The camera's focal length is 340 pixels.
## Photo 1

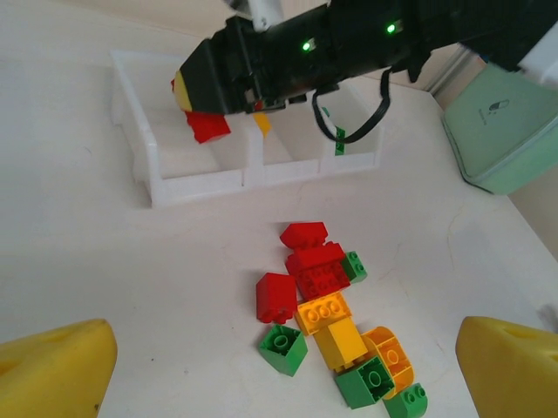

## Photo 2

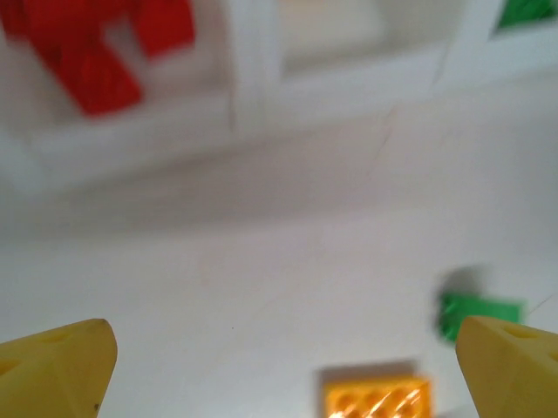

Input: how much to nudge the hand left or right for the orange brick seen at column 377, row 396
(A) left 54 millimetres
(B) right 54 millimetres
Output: (B)
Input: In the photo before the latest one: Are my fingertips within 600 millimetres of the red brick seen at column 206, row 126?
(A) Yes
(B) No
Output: (A)
